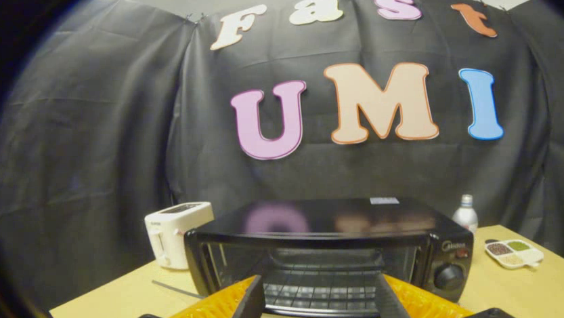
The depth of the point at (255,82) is 81 cm.
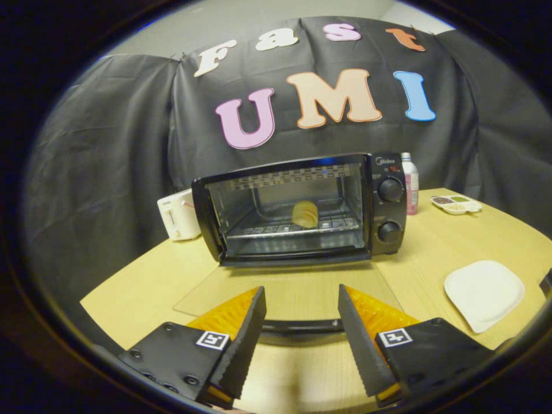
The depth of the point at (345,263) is 30 cm.
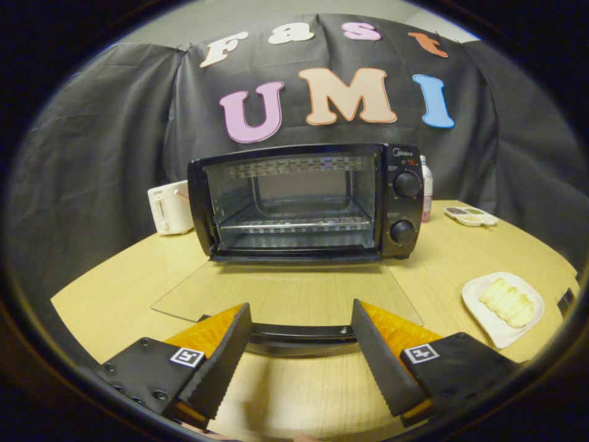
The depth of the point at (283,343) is 14 cm.
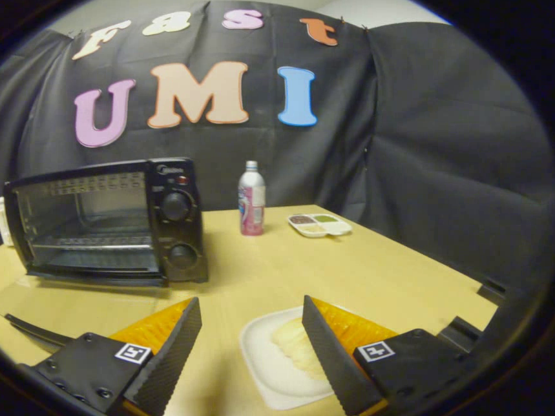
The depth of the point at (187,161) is 22 cm.
